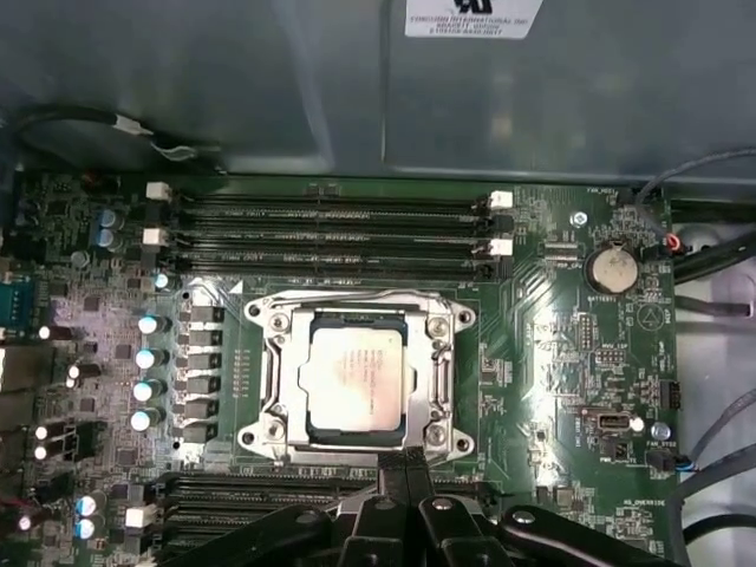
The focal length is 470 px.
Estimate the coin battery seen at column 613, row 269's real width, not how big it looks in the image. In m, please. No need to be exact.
0.02 metres
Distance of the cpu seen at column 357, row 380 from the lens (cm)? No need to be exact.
20 centimetres
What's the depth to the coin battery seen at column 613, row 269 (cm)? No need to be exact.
21 centimetres
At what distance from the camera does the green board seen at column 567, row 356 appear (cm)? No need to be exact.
21 centimetres
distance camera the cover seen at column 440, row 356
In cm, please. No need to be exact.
20 centimetres
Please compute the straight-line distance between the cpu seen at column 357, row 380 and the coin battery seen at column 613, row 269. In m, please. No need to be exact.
0.12 metres
